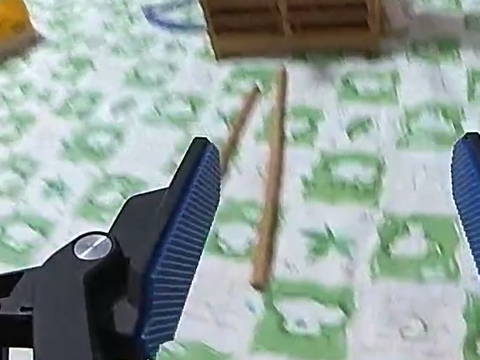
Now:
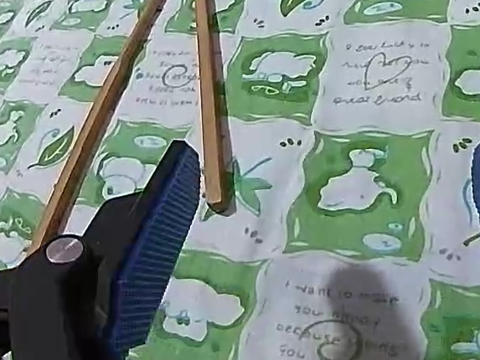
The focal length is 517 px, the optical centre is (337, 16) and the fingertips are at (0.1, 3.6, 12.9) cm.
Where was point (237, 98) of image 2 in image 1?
[323, 189]
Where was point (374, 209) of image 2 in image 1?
[426, 256]
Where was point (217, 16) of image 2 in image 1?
[296, 134]
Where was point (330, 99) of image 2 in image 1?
[390, 193]
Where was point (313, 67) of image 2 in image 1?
[376, 173]
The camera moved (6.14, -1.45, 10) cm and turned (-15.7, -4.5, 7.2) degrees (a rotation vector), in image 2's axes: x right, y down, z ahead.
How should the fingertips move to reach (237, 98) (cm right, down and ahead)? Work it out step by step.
Match in image 1: (323, 189)
Lens distortion: small
With the camera's turn undone = (323, 189) rotated by (15.7, 4.5, -7.2) degrees = (376, 40)
Shift in x = 376 - 237 = 139 px
Pixels from centre = 376 - 337 = 39 px
Depth = (focal length * move right - pixels from centre * move ahead) / shift = (517 * 6.14 - 39 * 10) / 139 = (3174.38 - 390) / 139 = 2784.38 / 139 = 20.0 cm
Right of the camera = (x - centre x) * depth / focal length = (237 - 337) * 20.0 / 517 = -3.9 cm
Down from the camera = (y - centre y) * depth / focal length = (98 - 16) * 20.0 / 517 = 3.2 cm
Offset = (right, down, depth) - fingertips = (-3.9, 3.2, 20.0) - (0.1, 3.6, 12.9) = (-4.0, -0.4, 7.1) cm
Would the fingertips close on that exact spot? no
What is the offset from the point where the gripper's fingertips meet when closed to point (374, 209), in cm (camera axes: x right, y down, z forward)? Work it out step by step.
Match in image 1: (426, 256)
Lens distortion: too large to triangulate
Estimated depth: about 14.6 cm
Right of the camera: about 1.1 cm
Down from the camera: about 5.8 cm
Offset = (right, down, depth) - fingertips = (1.1, 5.8, 14.6) - (0.1, 3.6, 12.9) = (1.0, 2.2, 1.7) cm
Would the fingertips close on that exact spot? no
